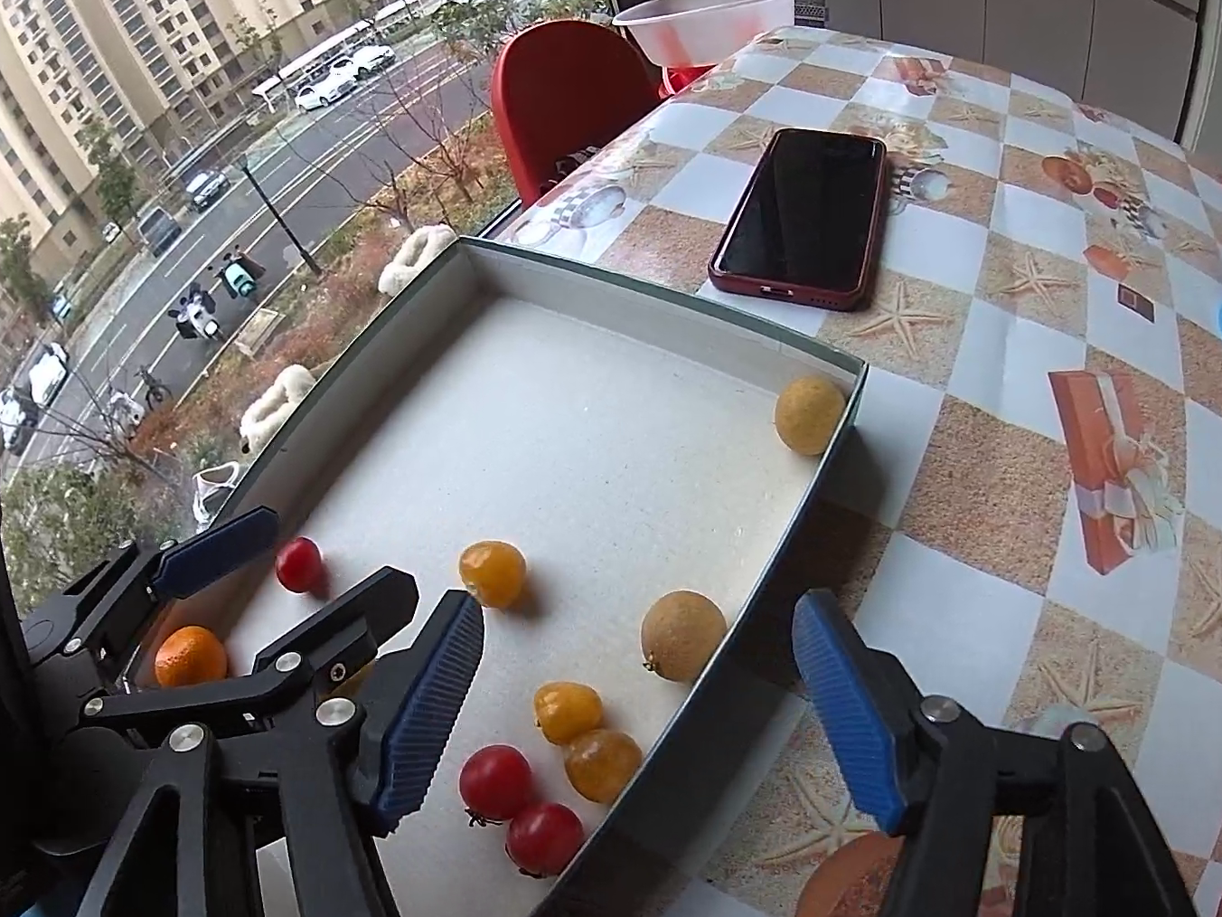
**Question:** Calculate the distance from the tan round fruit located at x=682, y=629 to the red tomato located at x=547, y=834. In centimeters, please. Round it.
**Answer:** 7 cm

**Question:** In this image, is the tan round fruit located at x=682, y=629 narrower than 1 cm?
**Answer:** no

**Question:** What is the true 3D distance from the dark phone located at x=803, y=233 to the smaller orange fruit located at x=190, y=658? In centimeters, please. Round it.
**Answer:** 35 cm

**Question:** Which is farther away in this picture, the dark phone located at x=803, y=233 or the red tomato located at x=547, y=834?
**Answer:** the dark phone

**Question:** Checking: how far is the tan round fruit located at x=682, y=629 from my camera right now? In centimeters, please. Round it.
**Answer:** 15 cm

